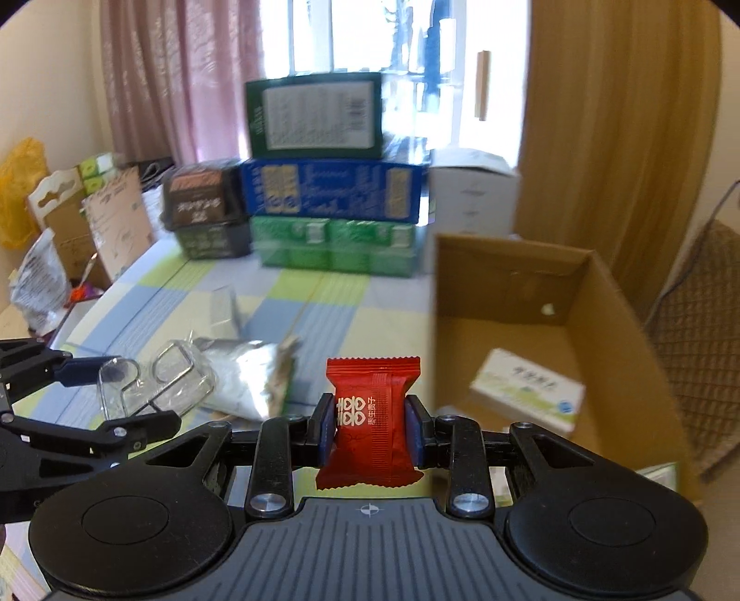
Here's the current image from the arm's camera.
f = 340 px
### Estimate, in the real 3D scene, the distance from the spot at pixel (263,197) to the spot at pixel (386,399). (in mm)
457 mm.

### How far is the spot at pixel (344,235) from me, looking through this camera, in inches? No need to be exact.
20 in.

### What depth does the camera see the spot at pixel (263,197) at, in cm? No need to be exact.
50 cm.

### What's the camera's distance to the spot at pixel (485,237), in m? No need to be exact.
0.39 m.

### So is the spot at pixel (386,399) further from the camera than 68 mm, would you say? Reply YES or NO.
YES.

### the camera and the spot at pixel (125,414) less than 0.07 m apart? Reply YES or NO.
NO.

